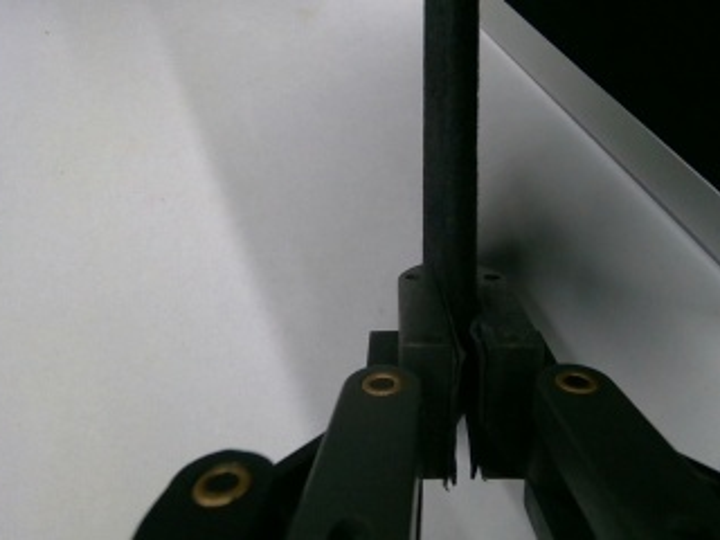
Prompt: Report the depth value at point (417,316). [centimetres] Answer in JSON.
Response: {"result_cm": 8.5}

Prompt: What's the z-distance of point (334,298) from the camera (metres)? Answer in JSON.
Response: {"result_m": 0.146}

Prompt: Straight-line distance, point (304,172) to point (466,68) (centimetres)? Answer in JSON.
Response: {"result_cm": 10.1}

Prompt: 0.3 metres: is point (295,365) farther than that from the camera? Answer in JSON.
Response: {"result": false}

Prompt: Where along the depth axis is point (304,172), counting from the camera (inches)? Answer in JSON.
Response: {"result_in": 6.6}

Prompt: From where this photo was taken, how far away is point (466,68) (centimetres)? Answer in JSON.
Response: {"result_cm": 7.3}

